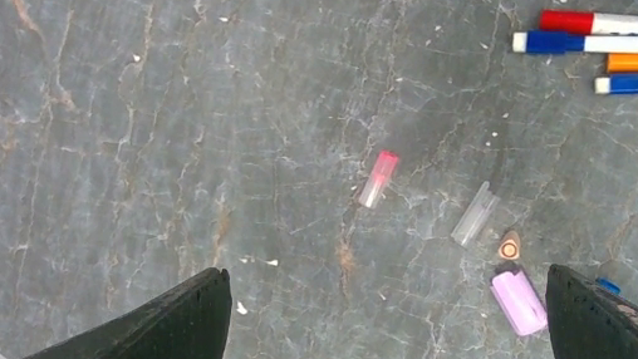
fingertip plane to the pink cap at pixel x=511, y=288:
9.8 centimeters.
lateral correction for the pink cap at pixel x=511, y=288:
Right 7.8 centimeters.
